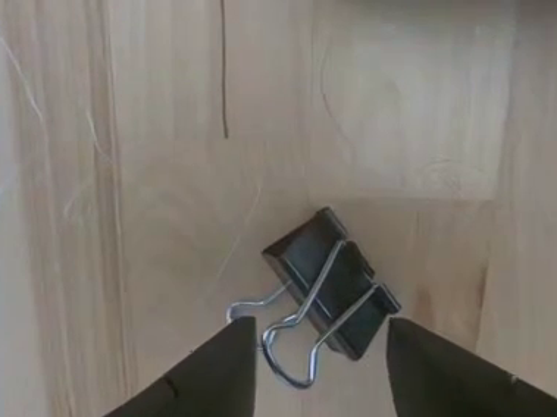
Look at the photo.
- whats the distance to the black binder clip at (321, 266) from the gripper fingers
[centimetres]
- ~1.9 cm.
